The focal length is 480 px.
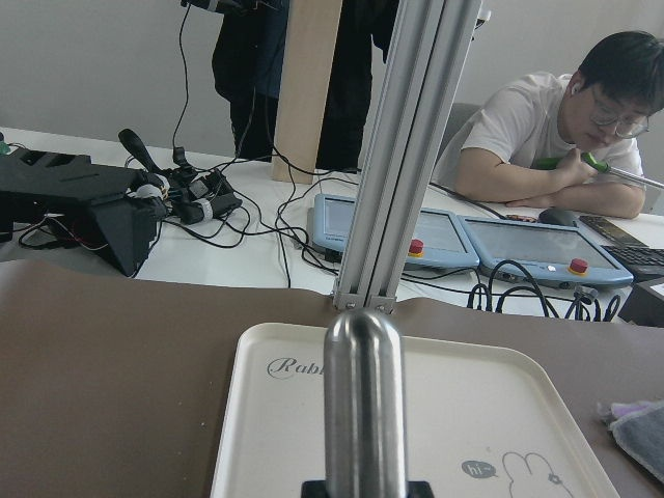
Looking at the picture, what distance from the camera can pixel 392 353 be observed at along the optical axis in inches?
4.71

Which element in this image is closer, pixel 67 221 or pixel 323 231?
pixel 67 221

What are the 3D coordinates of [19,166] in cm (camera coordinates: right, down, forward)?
(-43.1, -11.7, 66.2)

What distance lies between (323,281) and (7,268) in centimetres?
43.0

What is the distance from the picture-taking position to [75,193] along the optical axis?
0.63 meters

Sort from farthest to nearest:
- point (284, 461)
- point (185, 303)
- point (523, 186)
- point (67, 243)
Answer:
point (523, 186) → point (67, 243) → point (185, 303) → point (284, 461)

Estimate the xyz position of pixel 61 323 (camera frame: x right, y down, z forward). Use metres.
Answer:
(-0.246, 0.065, 0.438)

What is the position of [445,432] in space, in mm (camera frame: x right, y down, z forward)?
(95, 152, 408)

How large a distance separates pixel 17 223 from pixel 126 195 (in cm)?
21.7

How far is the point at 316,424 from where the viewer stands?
390 mm

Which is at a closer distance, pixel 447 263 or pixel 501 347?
pixel 501 347

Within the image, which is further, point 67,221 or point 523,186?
point 523,186

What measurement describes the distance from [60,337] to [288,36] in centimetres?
75.6

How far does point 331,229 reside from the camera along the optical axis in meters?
0.88

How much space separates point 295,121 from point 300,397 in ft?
2.49

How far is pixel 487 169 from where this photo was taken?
1.17m

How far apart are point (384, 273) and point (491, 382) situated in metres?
0.15

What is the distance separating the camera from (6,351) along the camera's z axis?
1.307ft

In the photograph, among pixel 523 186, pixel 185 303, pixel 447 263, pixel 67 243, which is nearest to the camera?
pixel 185 303

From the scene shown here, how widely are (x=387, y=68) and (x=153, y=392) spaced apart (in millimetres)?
333

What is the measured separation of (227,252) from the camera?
80.6 cm

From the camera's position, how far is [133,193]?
743 mm

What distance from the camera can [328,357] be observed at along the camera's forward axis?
0.12m
